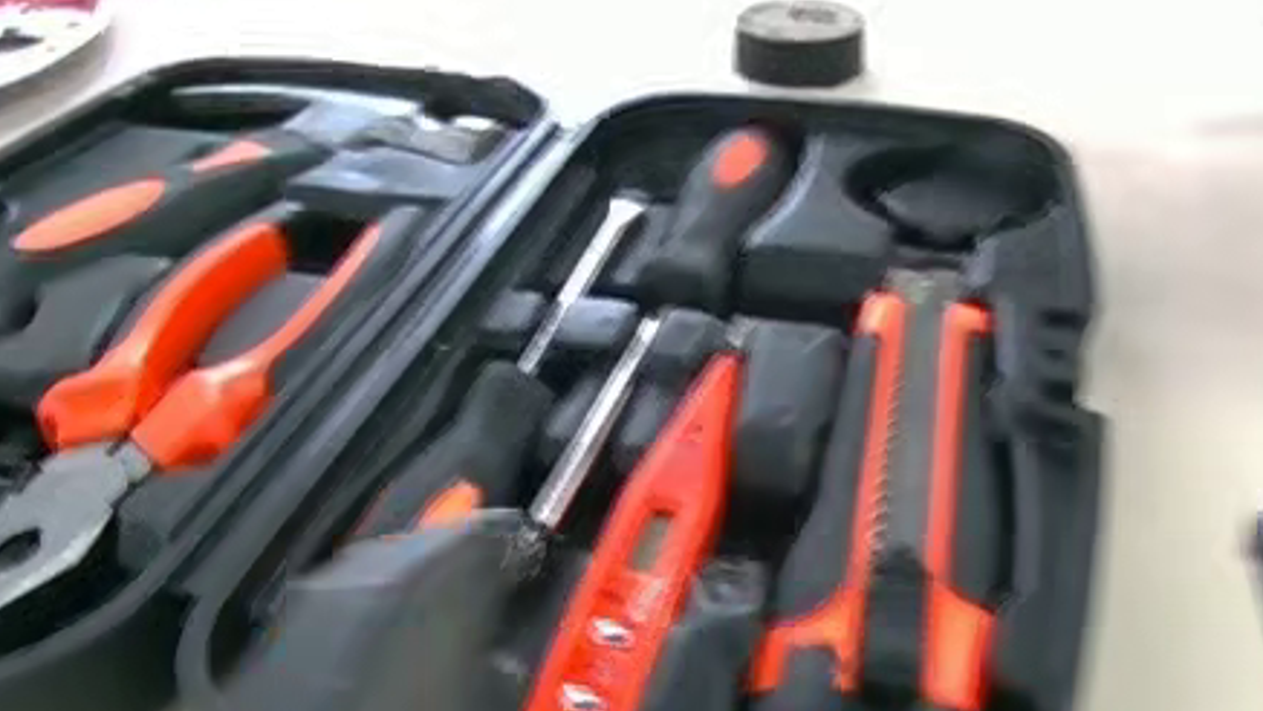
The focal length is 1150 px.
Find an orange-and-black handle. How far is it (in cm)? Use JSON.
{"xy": [874, 654], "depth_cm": 18.3}
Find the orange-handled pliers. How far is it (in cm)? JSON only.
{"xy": [143, 414], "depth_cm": 22.2}
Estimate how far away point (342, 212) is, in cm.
28.6
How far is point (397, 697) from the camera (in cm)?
7.9
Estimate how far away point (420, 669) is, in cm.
8.3
